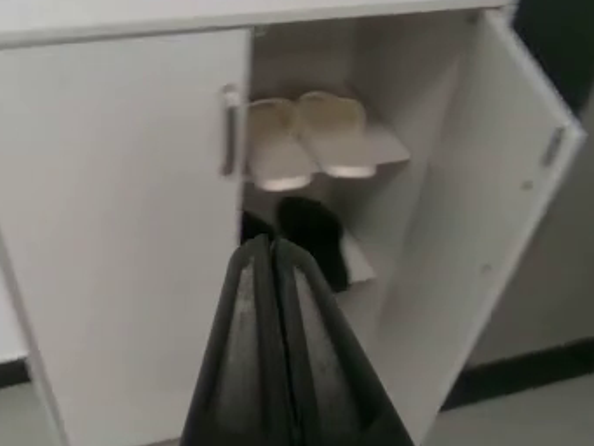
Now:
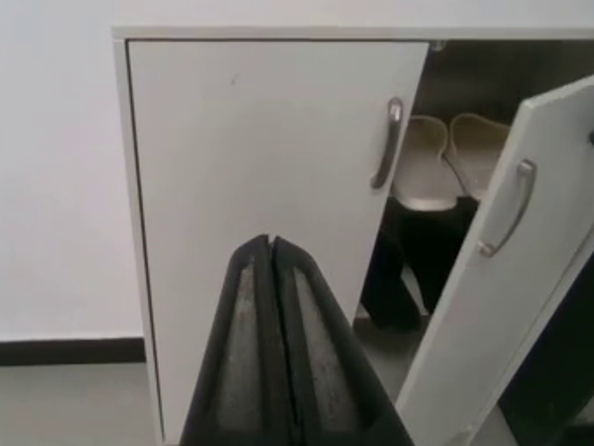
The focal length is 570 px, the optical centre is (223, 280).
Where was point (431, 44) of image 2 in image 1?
[254, 30]
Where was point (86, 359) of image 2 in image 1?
out of view
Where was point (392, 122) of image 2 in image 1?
[230, 109]
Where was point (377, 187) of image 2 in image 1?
[227, 174]
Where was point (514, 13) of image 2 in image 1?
out of view
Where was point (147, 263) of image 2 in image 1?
[11, 278]
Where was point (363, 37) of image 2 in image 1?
[184, 29]
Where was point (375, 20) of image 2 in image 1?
[194, 11]
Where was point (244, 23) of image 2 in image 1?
[62, 25]
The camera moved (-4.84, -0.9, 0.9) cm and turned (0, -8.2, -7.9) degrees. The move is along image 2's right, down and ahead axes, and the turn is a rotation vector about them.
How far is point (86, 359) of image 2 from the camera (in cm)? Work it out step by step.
Match in image 1: out of view, so can't triangulate
Depth ≈ 115.4 cm
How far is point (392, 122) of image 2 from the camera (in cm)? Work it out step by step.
Match in image 1: (230, 109)
Lens distortion: small
Without the rotation = (230, 109) rotated by (0, 8.2, 7.9) degrees = (336, 115)
Parallax in x = 336 - 392 = -56 px
Pixels from centre = 336 - 223 = 113 px
Depth = (focal length · move right - pixels from centre · move ahead) / parallax = (570 · (-4.84) - 113 · 0.9) / (-56) = (-2758.8 - 101.7) / (-56) = -2860.5 / (-56) = 51.1 cm
